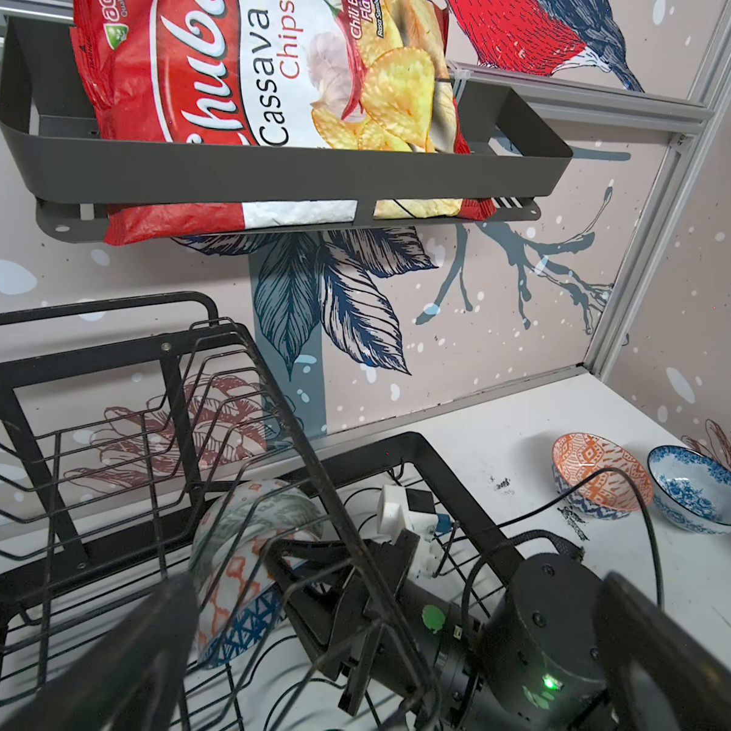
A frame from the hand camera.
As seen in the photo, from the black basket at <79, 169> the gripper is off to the right.
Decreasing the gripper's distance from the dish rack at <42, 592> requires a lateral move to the left.
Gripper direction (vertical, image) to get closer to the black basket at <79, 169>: up.
